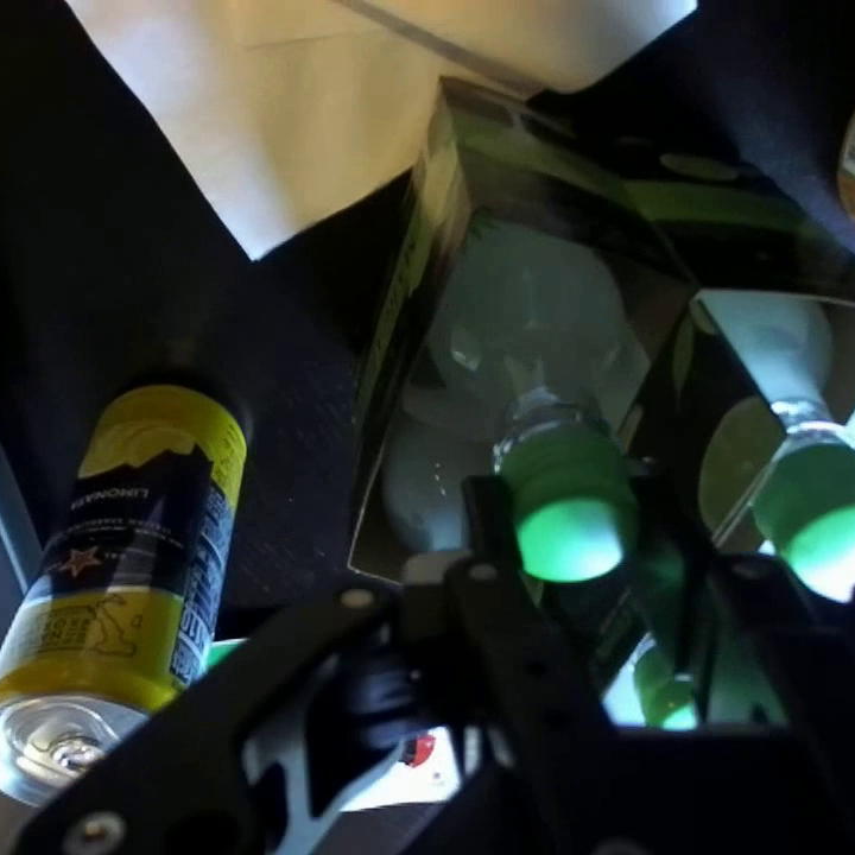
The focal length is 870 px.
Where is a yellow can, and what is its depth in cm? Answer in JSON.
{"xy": [124, 570], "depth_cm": 24.9}
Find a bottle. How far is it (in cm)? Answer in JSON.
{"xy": [545, 410], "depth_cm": 17.4}
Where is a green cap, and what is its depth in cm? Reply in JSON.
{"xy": [569, 523], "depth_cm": 15.4}
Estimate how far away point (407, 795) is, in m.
0.491
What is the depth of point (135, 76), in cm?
26.4
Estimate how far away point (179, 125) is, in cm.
27.3
